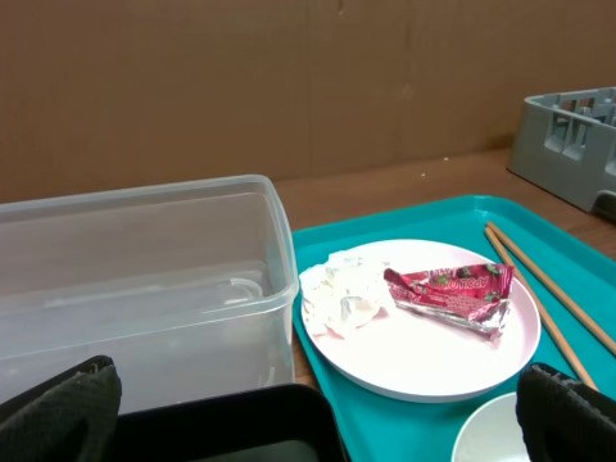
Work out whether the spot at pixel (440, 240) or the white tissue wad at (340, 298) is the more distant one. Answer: spot at pixel (440, 240)
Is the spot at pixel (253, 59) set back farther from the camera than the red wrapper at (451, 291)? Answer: Yep
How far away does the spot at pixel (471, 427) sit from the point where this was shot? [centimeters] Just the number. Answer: 21.5
